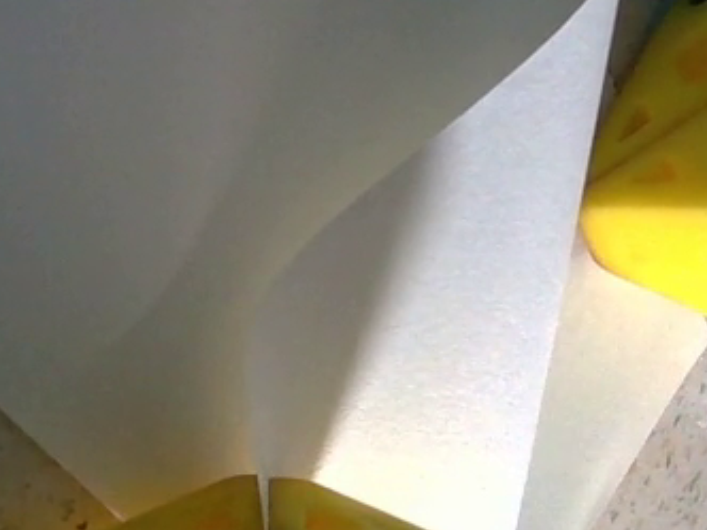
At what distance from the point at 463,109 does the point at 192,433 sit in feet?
0.175

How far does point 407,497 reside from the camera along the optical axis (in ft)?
0.380

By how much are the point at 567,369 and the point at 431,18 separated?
0.065m

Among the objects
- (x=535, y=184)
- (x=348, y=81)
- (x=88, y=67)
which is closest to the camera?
(x=88, y=67)

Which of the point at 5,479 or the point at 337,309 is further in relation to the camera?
the point at 337,309

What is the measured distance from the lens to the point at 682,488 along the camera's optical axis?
180 mm

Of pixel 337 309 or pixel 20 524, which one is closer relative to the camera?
pixel 20 524

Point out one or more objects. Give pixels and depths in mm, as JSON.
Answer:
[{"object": "paper", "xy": [107, 73], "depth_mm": 76}]

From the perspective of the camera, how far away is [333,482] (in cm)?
10.6

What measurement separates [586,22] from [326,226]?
5.3 cm

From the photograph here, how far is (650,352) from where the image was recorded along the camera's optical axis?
0.515 feet

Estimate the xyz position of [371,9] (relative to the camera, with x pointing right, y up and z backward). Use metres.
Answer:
(0.002, 0.030, -0.097)

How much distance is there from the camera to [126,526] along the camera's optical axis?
0.253 ft

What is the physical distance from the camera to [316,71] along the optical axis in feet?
0.306

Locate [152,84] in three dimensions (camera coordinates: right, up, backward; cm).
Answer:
(-2.0, 1.8, -8.0)

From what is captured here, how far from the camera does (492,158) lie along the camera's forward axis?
113mm

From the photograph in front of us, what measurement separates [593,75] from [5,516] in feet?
0.319

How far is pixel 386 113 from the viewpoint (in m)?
0.101
